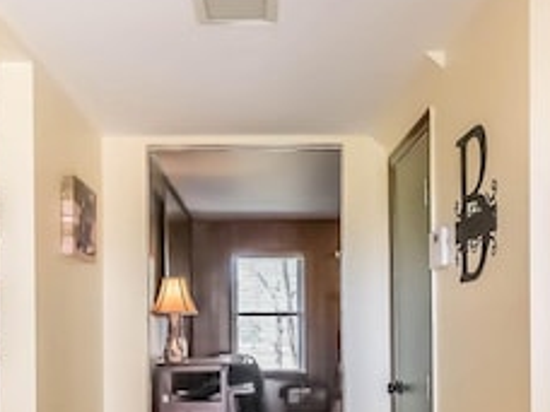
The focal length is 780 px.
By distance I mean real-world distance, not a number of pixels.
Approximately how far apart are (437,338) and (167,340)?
146 inches

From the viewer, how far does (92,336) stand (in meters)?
3.43

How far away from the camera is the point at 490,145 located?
85.8 inches

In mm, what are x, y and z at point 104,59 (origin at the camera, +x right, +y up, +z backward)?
(-567, 474, -2671)

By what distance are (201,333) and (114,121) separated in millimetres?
5653

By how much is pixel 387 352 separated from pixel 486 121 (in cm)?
178

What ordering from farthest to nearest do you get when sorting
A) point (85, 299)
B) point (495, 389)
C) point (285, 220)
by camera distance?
point (285, 220), point (85, 299), point (495, 389)

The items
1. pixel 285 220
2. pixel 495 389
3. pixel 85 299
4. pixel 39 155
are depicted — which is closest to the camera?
pixel 495 389

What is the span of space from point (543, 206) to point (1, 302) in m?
1.69

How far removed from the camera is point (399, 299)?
11.6ft

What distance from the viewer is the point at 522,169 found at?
190cm

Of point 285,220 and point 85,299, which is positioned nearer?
point 85,299

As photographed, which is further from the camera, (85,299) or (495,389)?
(85,299)

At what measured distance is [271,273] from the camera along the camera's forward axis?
30.0ft

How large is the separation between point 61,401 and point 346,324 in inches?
59.9

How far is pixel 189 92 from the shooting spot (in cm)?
306

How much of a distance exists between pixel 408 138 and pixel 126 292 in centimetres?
150

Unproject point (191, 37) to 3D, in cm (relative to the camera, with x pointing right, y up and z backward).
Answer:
(-26, 50, -248)

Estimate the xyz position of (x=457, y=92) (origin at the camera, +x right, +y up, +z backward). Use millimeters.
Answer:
(573, 343, -2550)

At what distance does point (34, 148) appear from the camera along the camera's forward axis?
262 centimetres

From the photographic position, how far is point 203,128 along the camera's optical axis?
3640 mm

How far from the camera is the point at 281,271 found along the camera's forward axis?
9.15 meters
